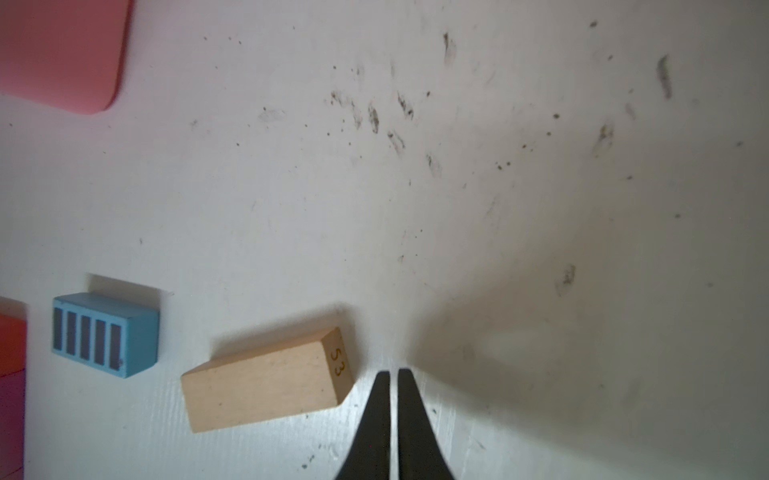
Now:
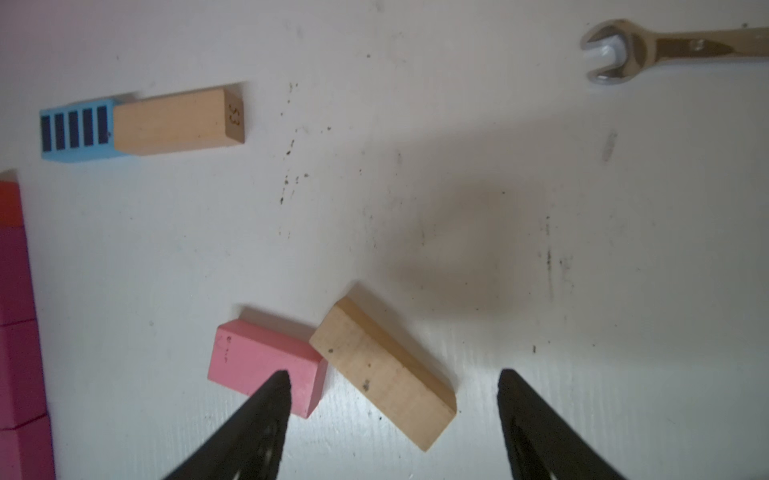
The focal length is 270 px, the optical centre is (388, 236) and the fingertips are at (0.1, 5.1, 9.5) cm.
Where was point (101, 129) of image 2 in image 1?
[112, 351]
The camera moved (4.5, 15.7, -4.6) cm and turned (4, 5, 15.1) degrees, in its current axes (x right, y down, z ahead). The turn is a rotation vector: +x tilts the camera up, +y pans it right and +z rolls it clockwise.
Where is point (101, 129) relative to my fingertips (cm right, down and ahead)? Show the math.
In image 1: (112, 351)
Lens distortion: small
Without the rotation = (112, 351) rotated by (-4, -5, -15.1) degrees = (94, 469)
Disparity in y = 469 - 129 = 340 px
Pixels from centre = 469 - 236 = 233 px
Depth = (focal length * move down - pixels from centre * move ahead) / disparity = (270 * 15.7 - 233 * (-4.6)) / 340 = (4239 - (-1071.8)) / 340 = 5310.8 / 340 = 15.6 cm
Right of the camera ≈ -16.7 cm
Down from the camera ≈ -5.8 cm
From the fingertips = (right, down, depth) - fingertips = (-16.7, -5.8, 15.6) - (0.1, 5.1, 9.5) = (-16.8, -10.9, 6.1) cm
Between the fingers? no
